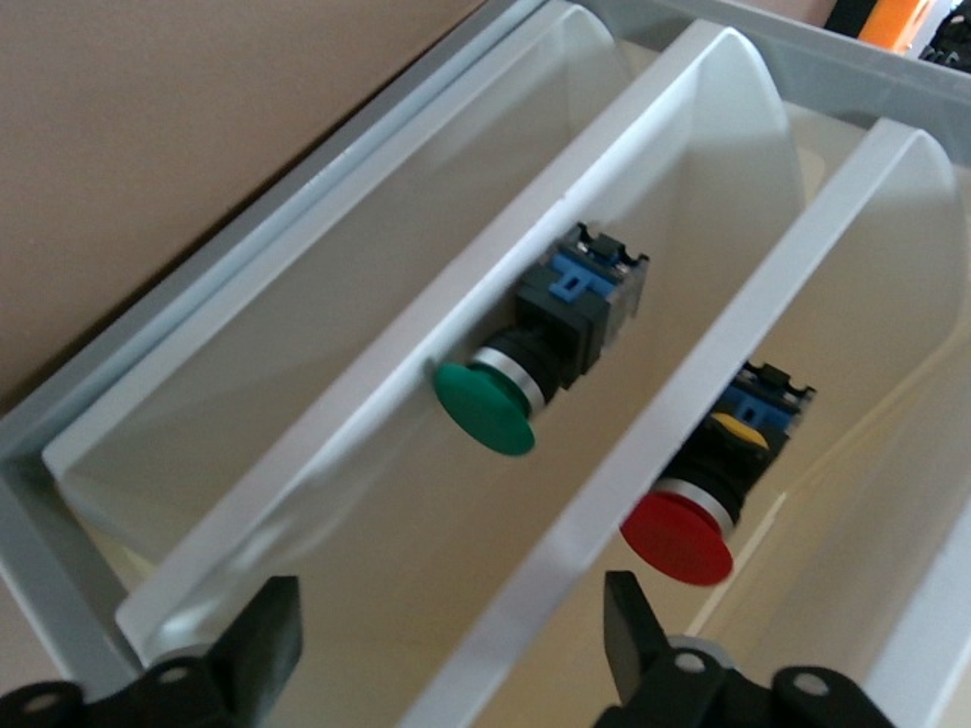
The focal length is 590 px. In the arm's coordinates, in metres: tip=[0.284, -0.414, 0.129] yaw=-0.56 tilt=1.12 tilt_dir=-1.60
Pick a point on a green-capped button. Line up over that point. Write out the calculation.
Green-capped button: at (487, 405)
Where the gripper would land: (361, 500)
Gap right in the picture: about 0.041 m
Gap up in the picture: about 0.021 m
Picture right, in the arm's axes = (cos(yaw), sin(yaw)) = (cos(-0.56), sin(-0.56)) = (0.847, -0.531)
Picture up, in the arm's axes = (-sin(yaw), cos(yaw)) = (0.531, 0.847)
Move = gap right * picture right + gap up * picture up = 0.041 * (0.847, -0.531) + 0.021 * (0.531, 0.847) = (0.046, -0.004) m
Goal = tip + move = (0.284, -0.414) + (0.046, -0.004) = (0.330, -0.418) m
Length of the move = sqrt(0.046^2 + (-0.004)^2) = 0.046 m
Lined up before the move (within 0.02 m)? 0.046 >= 0.02, so no
